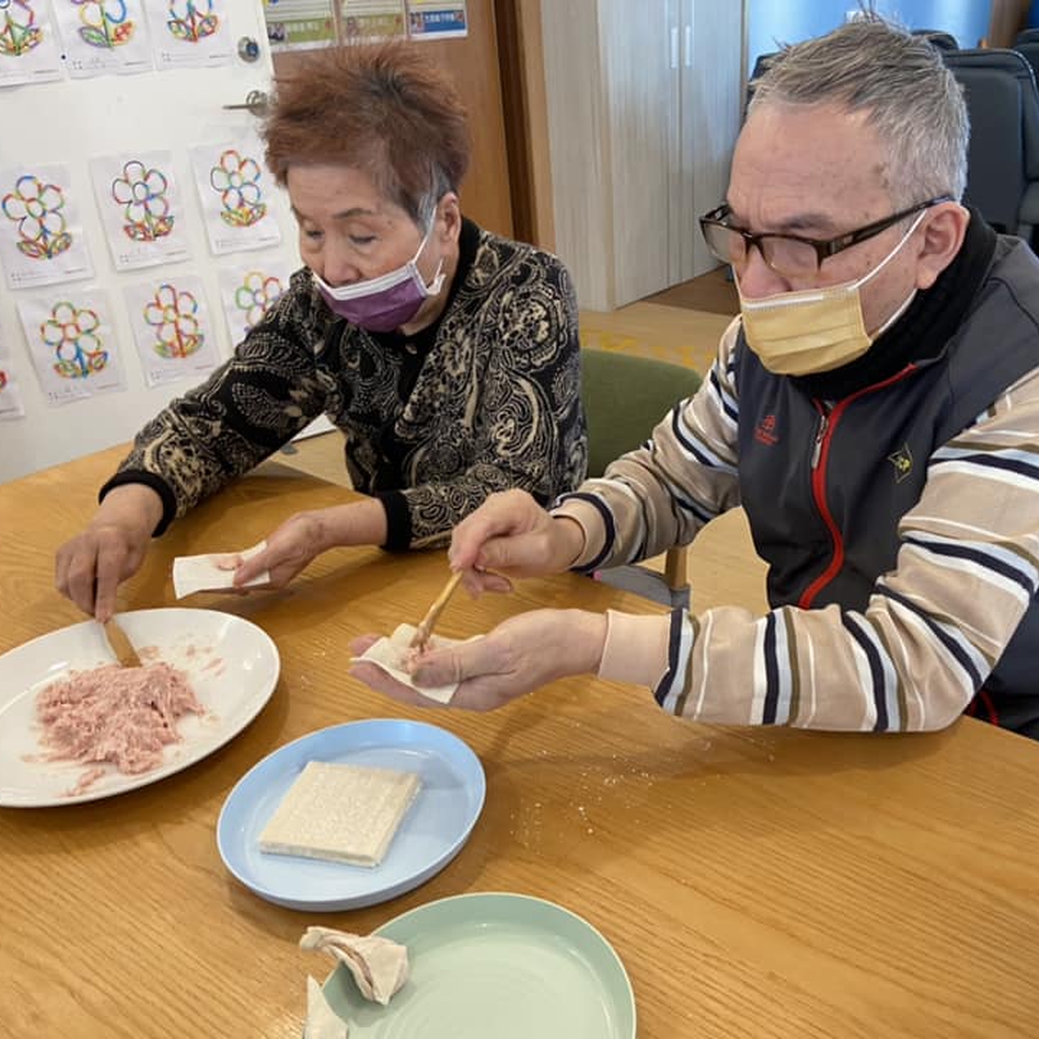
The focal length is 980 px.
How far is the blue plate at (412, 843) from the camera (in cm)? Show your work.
Edge pixels: (217, 852), (485, 776)
Physical size ≈ 23.6 cm
Size in pixels = √((485 - 217)² + (852 - 776)²) = 279 px
Depth = focal length × physical size / size in pixels = 980 × 23.6 / 279 = 82.9 cm
